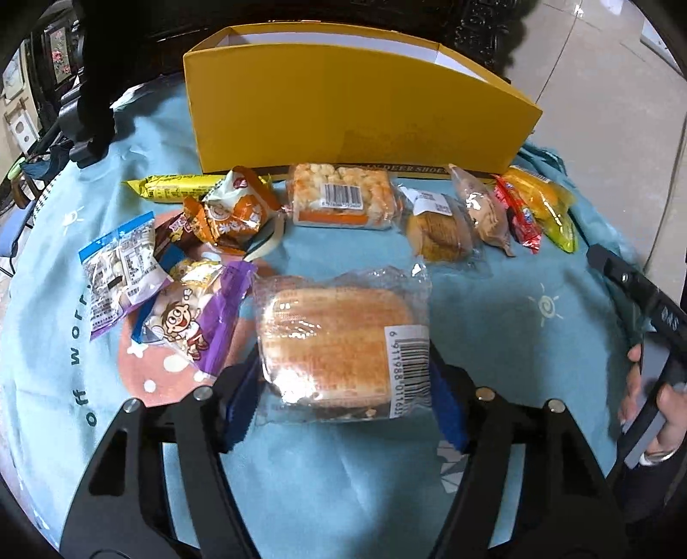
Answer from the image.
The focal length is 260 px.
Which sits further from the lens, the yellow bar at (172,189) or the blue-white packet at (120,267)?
The yellow bar

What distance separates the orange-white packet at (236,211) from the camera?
About 15.7 centimeters

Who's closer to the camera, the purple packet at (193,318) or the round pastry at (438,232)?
The purple packet

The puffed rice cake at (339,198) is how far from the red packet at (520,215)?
About 16.1 centimeters

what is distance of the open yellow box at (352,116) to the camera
About 17.4 centimeters

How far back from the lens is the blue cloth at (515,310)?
About 18.7 centimeters

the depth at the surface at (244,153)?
About 18.0 centimeters

